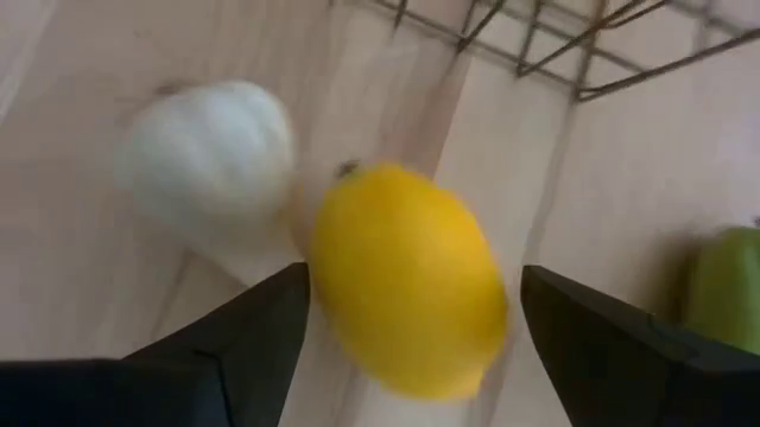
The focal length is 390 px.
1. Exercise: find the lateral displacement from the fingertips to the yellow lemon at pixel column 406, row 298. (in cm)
0.5 centimetres left, roughly.
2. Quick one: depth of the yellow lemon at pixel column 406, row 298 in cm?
Maybe 9.3 centimetres.
